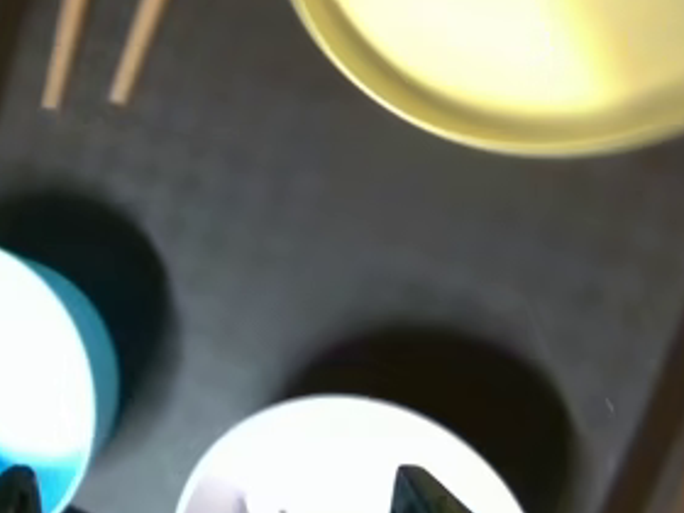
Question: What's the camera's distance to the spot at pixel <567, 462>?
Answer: Roughly 294 millimeters

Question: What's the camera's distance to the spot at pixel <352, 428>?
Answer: Roughly 274 millimeters

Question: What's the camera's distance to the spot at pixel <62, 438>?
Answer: Roughly 319 millimeters

